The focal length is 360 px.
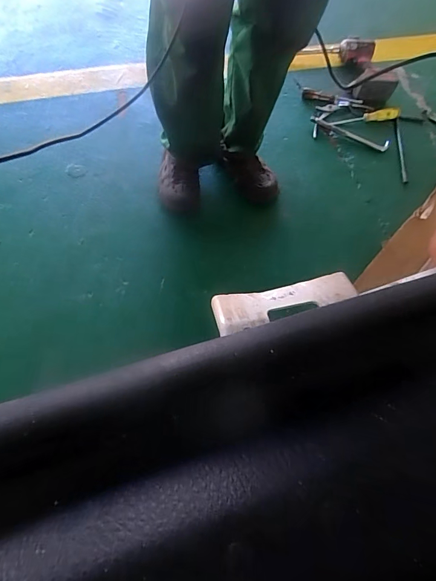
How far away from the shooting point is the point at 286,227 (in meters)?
0.956

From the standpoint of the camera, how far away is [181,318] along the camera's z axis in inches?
32.52

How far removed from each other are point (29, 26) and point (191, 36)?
1.037m

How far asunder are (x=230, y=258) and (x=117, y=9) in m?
1.082

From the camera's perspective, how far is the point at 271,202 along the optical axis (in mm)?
975

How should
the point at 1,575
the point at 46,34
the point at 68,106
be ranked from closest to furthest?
1. the point at 1,575
2. the point at 68,106
3. the point at 46,34

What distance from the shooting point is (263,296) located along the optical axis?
17.2 centimetres

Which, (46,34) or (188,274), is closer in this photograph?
(188,274)

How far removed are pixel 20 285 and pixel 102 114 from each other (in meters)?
0.598

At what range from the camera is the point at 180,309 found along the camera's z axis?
83.4 cm

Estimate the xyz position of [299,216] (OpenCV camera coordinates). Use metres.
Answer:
(0.217, -0.204, 0.977)

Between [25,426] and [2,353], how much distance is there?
2.446ft

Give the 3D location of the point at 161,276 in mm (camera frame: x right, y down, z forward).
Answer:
(-140, -36, 857)

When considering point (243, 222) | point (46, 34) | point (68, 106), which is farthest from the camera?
point (46, 34)

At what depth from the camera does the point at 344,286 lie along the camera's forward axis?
17.2cm

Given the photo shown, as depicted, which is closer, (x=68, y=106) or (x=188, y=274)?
(x=188, y=274)

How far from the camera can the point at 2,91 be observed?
1061mm

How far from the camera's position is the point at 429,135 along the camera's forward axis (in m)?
1.123

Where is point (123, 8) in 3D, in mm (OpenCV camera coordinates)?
(-345, -1028, 1228)

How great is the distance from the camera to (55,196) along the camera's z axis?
36.17 inches

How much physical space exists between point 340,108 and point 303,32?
529mm

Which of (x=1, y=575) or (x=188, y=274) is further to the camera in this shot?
(x=188, y=274)

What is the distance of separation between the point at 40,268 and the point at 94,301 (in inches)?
6.42
